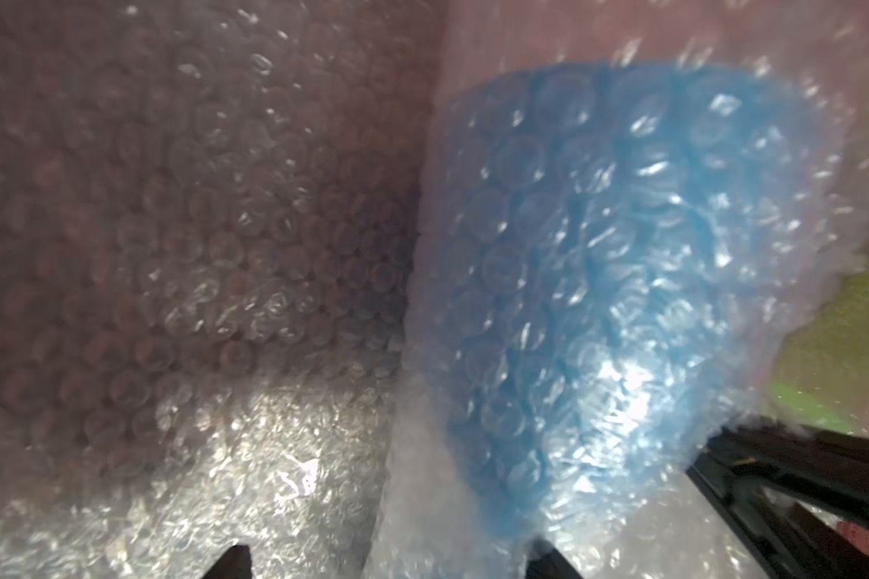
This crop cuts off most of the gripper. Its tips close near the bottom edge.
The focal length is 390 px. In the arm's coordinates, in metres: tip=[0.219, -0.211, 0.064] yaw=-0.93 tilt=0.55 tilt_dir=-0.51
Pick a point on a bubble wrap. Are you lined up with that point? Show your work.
Bubble wrap: pixel (129, 207)
Where the gripper would land: (317, 459)
Error right in the image ≈ -0.045 m
Error up in the image ≈ 0.080 m
Image right, in the arm's axes = (cos(yaw), sin(yaw)) = (cos(-0.93), sin(-0.93)) = (0.598, -0.802)
Image up, in the arm's axes = (-sin(yaw), cos(yaw)) = (0.802, 0.598)
Move = error right * image right + error up * image up = -0.045 * (0.598, -0.802) + 0.080 * (0.802, 0.598) = (0.037, 0.084) m
New position = tip + move = (0.219, -0.211) + (0.037, 0.084) = (0.256, -0.127) m
Distance to move = sqrt(0.037^2 + 0.084^2) = 0.092 m
Lined up (within 0.02 m)? 0.092 >= 0.02, so no
